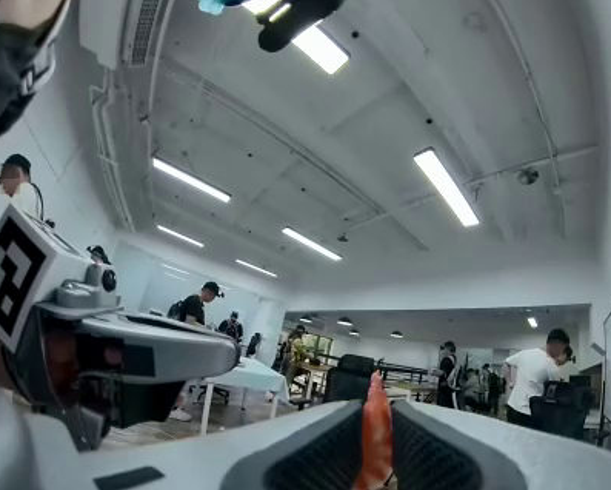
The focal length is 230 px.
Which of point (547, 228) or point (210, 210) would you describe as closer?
point (547, 228)

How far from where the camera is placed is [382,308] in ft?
14.920

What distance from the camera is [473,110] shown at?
1666 mm

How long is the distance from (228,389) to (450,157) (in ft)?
17.046

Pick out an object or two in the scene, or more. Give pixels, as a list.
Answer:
- small orange shrimp (376, 430)

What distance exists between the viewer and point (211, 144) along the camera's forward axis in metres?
3.792

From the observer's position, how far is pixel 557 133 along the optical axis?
1185 millimetres

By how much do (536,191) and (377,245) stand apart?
3468mm

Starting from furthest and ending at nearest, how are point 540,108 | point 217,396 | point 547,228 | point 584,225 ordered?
point 217,396
point 547,228
point 584,225
point 540,108

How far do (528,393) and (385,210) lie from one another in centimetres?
321.9

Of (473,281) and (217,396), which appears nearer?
(473,281)

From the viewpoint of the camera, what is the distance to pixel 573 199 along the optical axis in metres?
1.464

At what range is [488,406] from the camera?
10.627 ft

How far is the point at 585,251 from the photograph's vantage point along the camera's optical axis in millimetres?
1595

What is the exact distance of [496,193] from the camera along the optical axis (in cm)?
206.6

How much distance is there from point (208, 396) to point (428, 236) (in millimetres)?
4060

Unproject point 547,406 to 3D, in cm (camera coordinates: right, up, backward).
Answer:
(171.1, -114.7, -81.3)

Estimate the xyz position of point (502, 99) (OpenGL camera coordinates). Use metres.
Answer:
(1.562, 1.383, -1.425)
